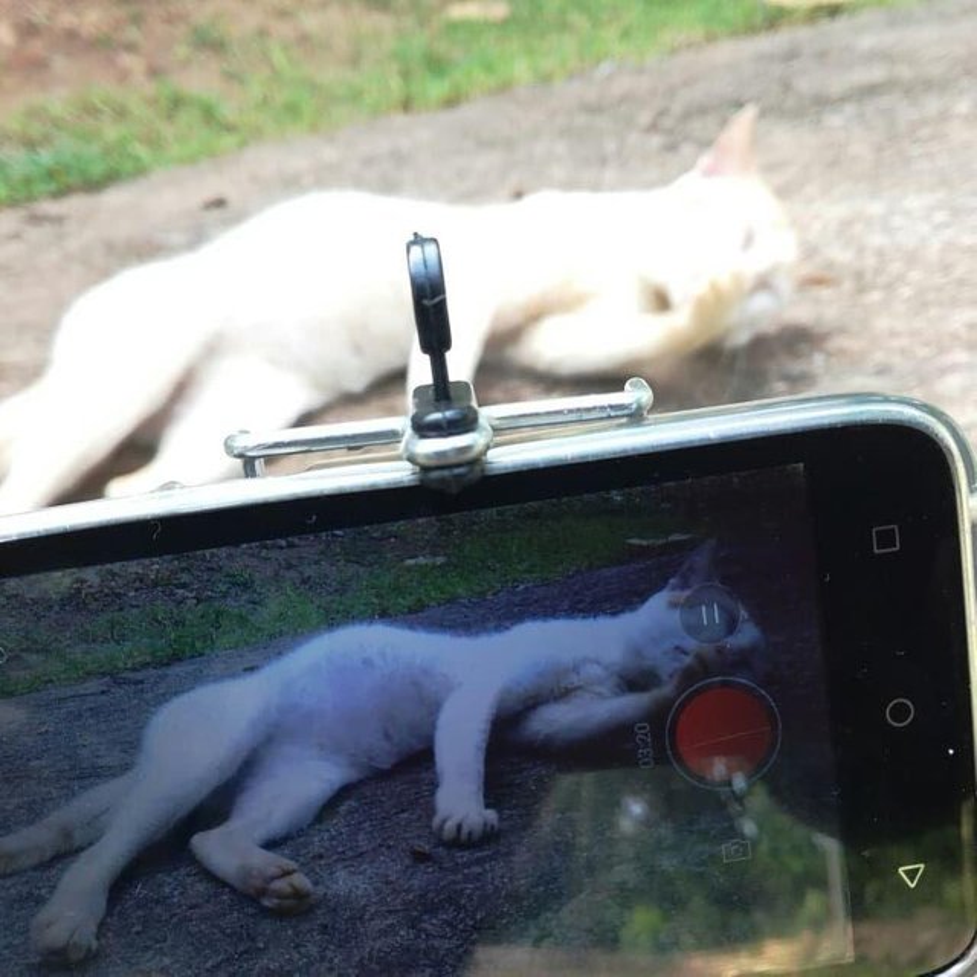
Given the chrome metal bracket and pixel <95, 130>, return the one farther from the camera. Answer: Between the chrome metal bracket and pixel <95, 130>, the more distant from the lens is pixel <95, 130>.
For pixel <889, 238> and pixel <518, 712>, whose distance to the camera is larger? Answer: Of pixel <889, 238> and pixel <518, 712>, the more distant from the viewpoint is pixel <889, 238>.
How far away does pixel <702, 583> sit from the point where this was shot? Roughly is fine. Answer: Relative to the camera, pixel <702, 583> sits at a depth of 9 inches.
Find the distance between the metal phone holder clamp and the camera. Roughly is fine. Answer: The image puts the metal phone holder clamp at a depth of 9 inches.
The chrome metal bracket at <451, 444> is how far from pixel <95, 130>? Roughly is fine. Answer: From pixel <95, 130> to the chrome metal bracket at <451, 444> it is 3 inches.
